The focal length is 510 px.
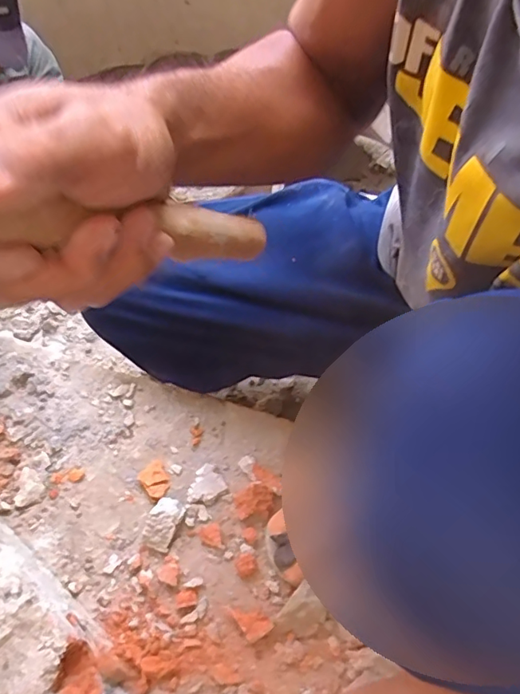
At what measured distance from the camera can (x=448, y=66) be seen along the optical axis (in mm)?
256

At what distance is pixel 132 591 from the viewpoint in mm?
547

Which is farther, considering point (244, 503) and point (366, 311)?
point (244, 503)

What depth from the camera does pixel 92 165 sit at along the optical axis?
0.587 feet

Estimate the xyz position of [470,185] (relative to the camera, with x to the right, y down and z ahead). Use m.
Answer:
(0.102, -0.079, 0.250)

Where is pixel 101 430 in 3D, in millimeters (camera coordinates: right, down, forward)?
(-184, 97, 597)

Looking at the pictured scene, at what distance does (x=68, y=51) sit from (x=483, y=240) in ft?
5.671

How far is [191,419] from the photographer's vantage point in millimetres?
606

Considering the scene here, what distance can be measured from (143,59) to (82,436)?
5.204 ft

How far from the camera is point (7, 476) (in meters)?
0.566

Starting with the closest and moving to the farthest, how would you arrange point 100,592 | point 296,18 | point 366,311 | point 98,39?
point 296,18 < point 366,311 < point 100,592 < point 98,39

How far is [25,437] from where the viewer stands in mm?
586

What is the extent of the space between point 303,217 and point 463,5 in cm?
30.9

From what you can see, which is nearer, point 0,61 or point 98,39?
point 0,61

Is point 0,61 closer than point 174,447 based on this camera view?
No

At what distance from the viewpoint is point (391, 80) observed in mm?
320

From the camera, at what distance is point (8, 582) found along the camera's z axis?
1.461 ft

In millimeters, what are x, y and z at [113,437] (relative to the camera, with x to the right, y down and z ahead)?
(-169, 104, 594)

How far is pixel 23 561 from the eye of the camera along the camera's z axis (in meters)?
0.487

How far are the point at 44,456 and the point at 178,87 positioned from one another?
458mm

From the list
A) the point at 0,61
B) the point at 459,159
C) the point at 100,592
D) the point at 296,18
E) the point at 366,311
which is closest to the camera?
the point at 459,159

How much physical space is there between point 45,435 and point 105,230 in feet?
1.488

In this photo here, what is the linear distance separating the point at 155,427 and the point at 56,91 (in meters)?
0.446
